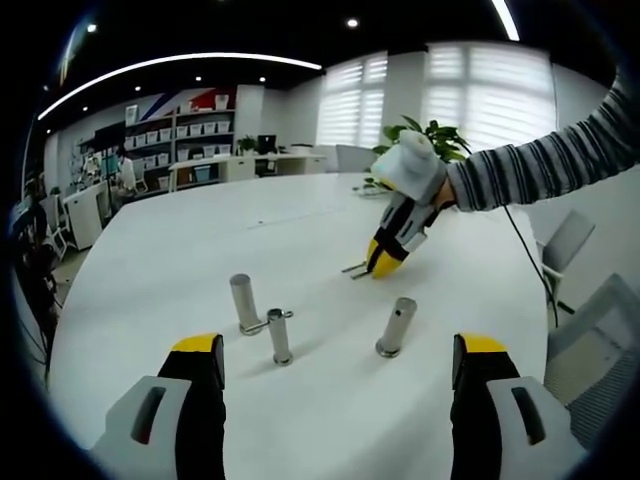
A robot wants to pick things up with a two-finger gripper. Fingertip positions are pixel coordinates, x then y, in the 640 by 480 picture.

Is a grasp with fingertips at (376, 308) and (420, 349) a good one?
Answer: Yes

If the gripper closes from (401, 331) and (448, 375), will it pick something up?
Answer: No

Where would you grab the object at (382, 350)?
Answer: [[360, 324], [430, 331]]

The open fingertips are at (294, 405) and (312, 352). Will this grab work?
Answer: No

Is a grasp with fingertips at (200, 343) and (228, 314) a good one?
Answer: No

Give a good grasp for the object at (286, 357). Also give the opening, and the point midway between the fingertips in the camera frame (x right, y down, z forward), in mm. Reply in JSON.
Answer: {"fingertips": [[263, 342], [294, 335]], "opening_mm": 26, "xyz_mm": [-46, 78, 159]}

